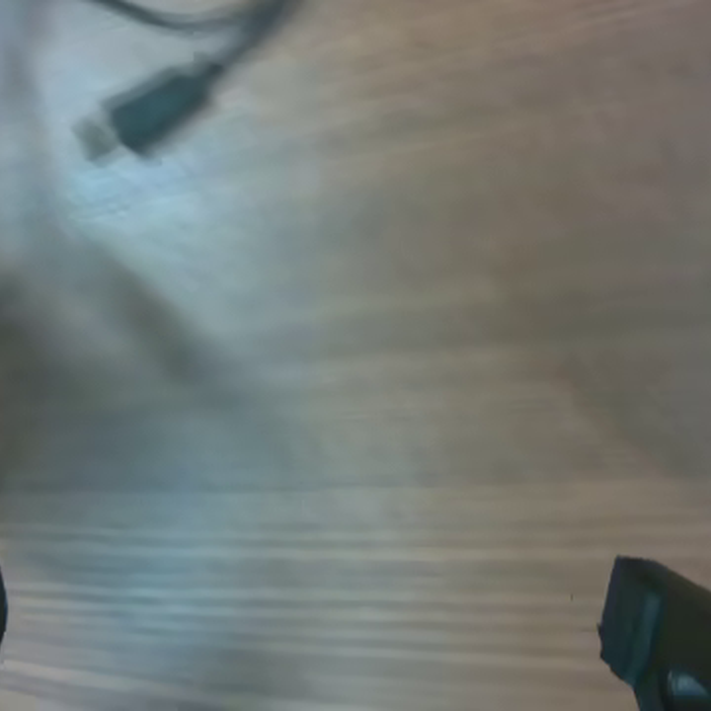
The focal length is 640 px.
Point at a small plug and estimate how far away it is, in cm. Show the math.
Pixel: (143, 117)
Edge pixels: (141, 85), (168, 137)
Size in the image = sqrt((168 - 141)^2 + (137 - 85)^2) = 59 px
Actual size: about 1.9 cm
Distance from the camera = focal length * actual size / size in the image = 640 * 1.9 / 59 = 20.6 cm
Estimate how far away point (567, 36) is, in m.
0.165
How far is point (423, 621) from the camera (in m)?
0.230
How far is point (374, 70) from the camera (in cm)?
18.2
